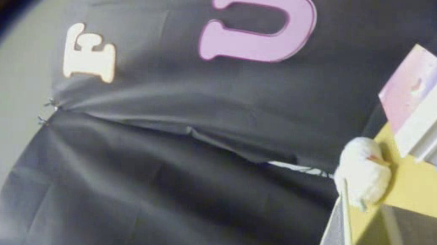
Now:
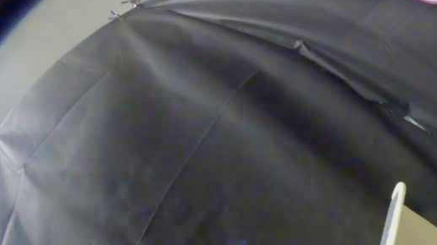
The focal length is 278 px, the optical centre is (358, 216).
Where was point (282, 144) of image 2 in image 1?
[188, 219]
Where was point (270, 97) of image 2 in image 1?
[174, 182]
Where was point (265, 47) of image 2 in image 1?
[164, 139]
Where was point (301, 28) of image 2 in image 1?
[186, 116]
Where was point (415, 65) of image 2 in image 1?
[281, 123]
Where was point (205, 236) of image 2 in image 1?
out of view
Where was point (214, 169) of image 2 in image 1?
out of view
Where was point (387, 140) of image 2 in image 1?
[276, 194]
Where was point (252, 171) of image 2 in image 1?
out of view
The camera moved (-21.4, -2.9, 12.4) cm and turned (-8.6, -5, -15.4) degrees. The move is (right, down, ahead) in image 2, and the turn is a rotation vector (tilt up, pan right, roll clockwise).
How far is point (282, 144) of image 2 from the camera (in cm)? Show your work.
Same point in image 1: (188, 219)
Lens distortion: too large to triangulate
Depth ≈ 55.5 cm
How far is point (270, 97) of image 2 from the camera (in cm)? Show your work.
Same point in image 1: (174, 182)
Lens distortion: too large to triangulate
Depth ≈ 57.5 cm
